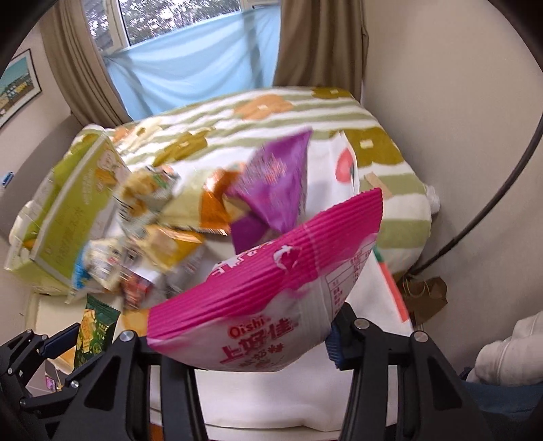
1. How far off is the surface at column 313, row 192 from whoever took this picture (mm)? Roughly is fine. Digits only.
292
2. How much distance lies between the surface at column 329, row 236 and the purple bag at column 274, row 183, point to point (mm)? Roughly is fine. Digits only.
141
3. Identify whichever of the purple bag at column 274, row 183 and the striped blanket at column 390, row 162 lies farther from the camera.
striped blanket
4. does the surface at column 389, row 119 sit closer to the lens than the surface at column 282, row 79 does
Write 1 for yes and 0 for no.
1
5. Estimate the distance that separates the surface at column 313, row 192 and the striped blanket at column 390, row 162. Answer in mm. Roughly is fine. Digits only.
411
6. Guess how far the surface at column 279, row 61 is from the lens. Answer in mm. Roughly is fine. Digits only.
945
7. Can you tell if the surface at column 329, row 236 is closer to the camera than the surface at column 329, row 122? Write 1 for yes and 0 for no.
1
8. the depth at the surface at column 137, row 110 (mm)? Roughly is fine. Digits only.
1175
